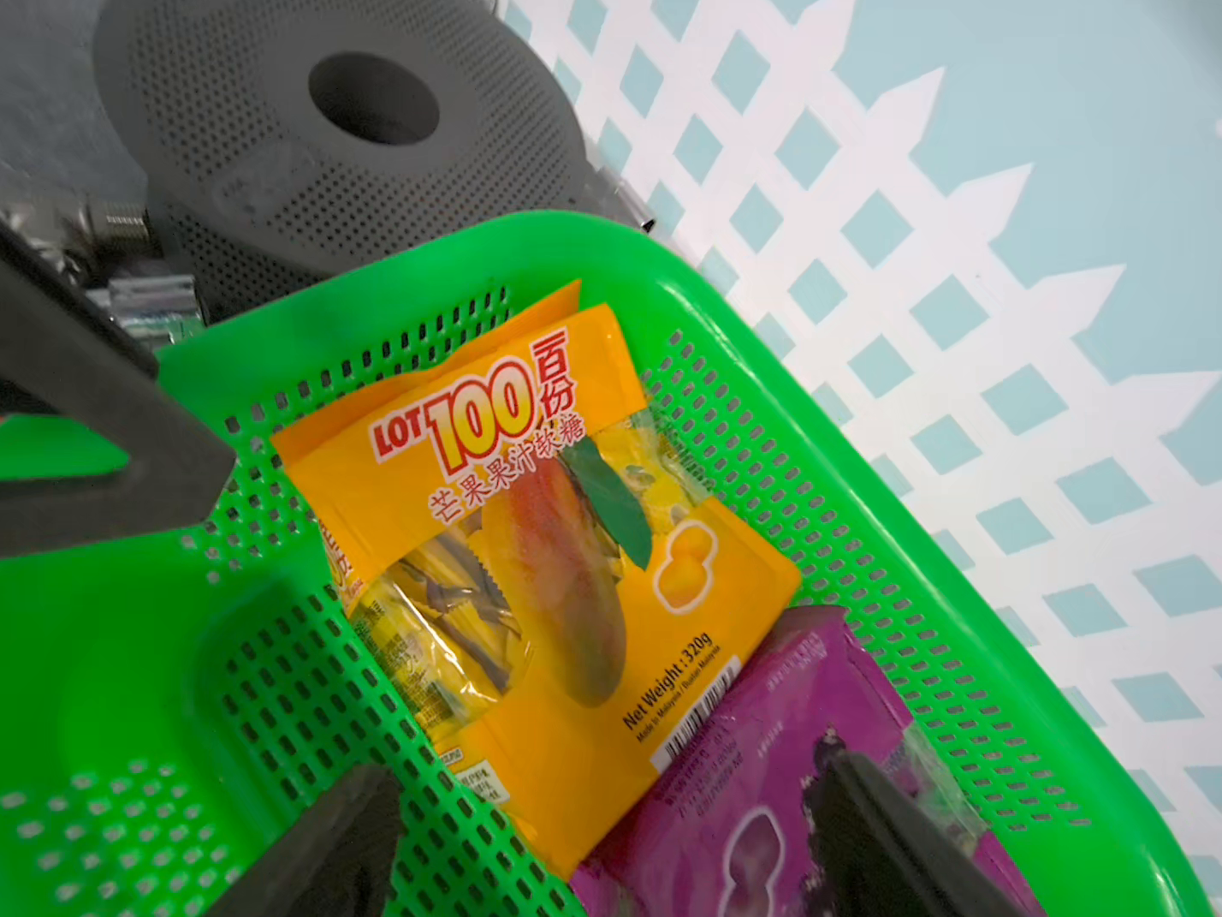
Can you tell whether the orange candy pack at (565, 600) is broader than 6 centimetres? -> Yep
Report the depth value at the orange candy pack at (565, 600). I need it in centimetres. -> Approximately 20.1 centimetres
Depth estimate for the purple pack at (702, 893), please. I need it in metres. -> Approximately 0.179 metres
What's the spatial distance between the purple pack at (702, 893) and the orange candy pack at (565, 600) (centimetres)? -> Approximately 9.5 centimetres
